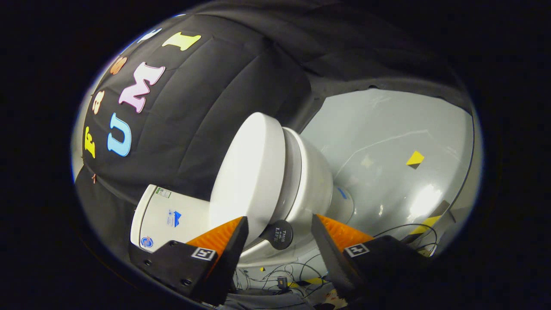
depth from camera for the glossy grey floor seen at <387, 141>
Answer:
The glossy grey floor seen at <387, 141> sits about 35.6 cm away.
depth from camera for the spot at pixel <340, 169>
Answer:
The spot at pixel <340, 169> sits about 48.2 cm away.
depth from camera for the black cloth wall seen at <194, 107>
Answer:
The black cloth wall seen at <194, 107> sits about 58.7 cm away.
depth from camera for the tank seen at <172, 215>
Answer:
The tank seen at <172, 215> sits about 30.8 cm away.
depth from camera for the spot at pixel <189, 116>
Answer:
The spot at pixel <189, 116> sits about 59.9 cm away.
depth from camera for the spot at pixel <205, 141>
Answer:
The spot at pixel <205, 141> sits about 70.0 cm away.
